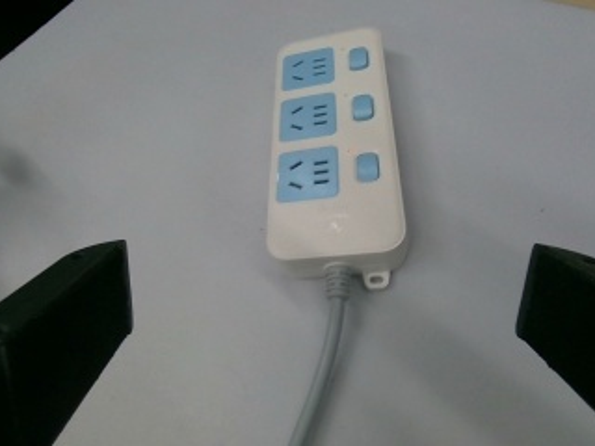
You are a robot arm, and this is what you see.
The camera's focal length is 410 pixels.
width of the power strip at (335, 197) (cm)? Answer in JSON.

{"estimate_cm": 7.0}

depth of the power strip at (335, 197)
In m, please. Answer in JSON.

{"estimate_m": 0.212}

